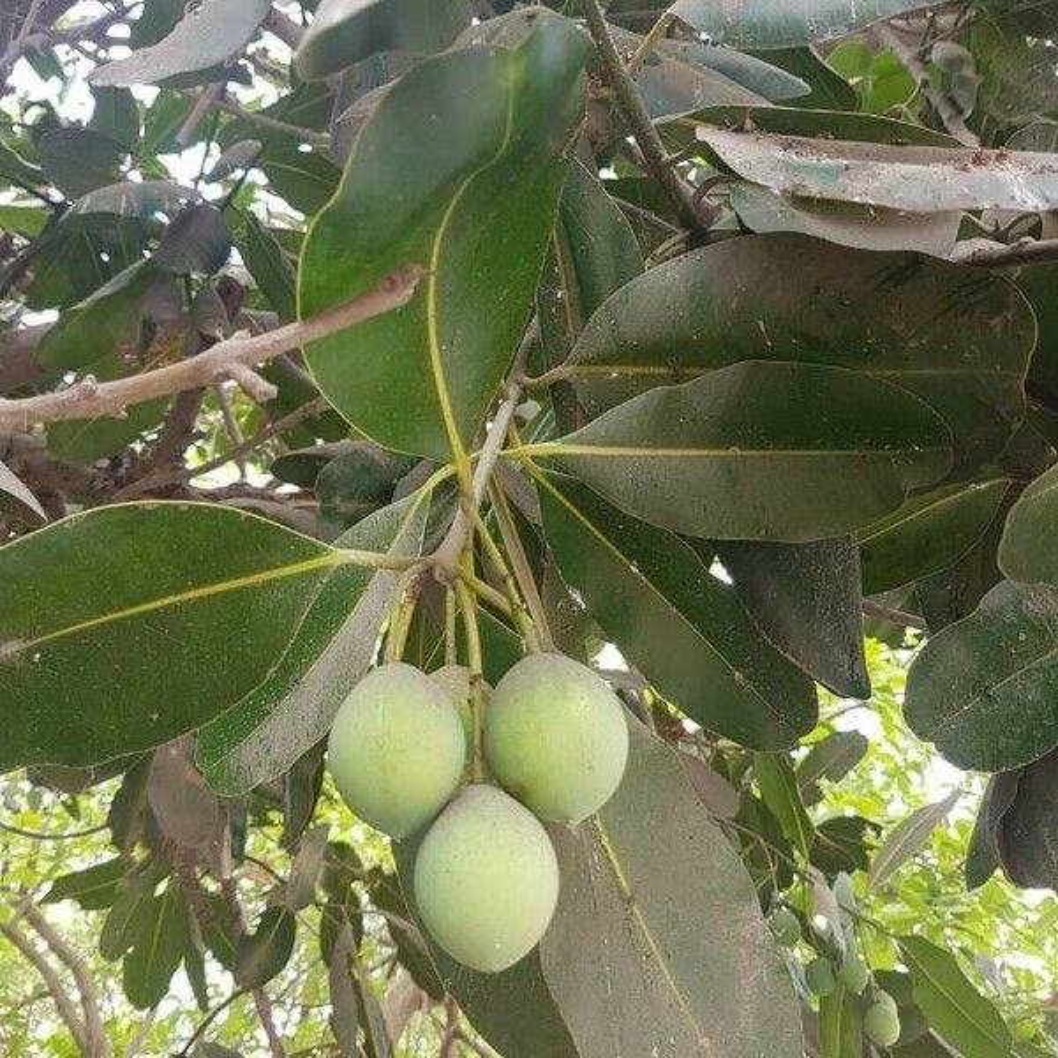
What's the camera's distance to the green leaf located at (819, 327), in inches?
17.5 in
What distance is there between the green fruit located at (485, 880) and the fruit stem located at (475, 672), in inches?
2.2 in
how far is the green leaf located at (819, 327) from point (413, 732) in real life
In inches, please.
5.7 in
